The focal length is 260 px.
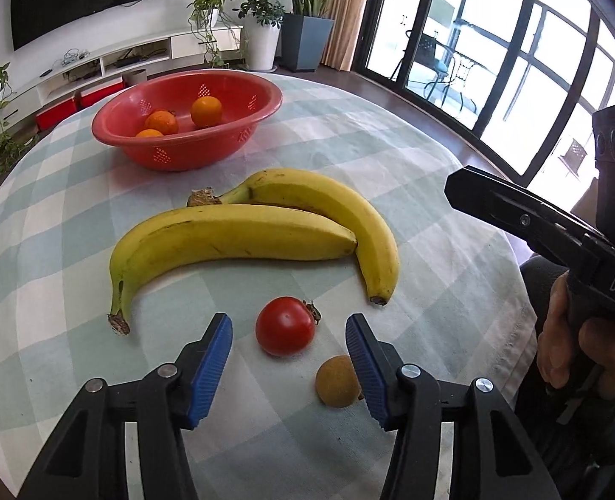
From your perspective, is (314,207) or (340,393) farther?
(314,207)

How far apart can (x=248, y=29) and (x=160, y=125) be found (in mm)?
1966

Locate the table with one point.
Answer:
(63, 202)

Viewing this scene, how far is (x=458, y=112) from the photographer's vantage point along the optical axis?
1814 mm

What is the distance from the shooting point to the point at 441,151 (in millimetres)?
336

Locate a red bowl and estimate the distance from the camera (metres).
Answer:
[186, 151], 0.185 metres

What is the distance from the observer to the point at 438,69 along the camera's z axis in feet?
5.708

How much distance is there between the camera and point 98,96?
115.9 centimetres

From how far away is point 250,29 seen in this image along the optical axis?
4.650 feet

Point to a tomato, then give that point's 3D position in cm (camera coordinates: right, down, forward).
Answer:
[285,326], at (-1.1, 3.8, 12.8)

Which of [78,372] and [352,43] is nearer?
[78,372]

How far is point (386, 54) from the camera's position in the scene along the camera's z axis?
202.0cm

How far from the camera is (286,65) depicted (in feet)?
6.213

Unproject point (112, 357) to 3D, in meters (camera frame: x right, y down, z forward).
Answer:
(-0.116, 0.065, 0.115)

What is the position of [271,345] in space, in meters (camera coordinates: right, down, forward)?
(-0.018, 0.049, 0.129)

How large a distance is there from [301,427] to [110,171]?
27.9 centimetres

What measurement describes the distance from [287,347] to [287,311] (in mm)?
19

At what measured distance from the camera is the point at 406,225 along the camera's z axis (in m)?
0.225

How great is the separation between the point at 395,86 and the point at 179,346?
265.6cm

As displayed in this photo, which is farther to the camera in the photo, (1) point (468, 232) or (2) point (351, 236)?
(1) point (468, 232)

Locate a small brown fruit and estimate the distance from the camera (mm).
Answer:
(338,381), 119 mm
